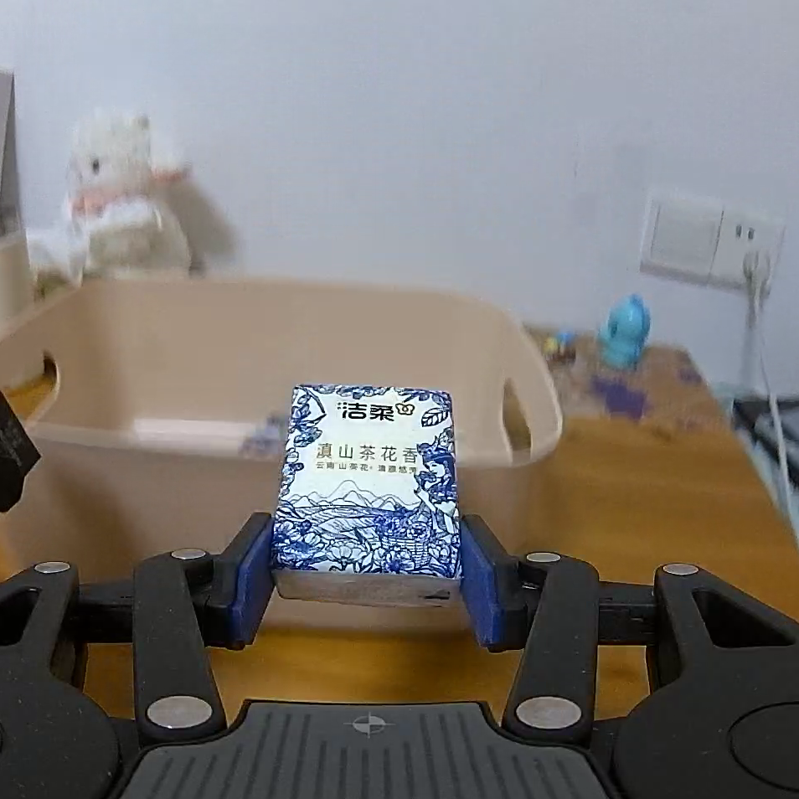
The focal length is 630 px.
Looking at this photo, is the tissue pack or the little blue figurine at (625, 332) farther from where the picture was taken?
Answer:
little blue figurine
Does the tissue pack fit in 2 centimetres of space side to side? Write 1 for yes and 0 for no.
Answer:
0
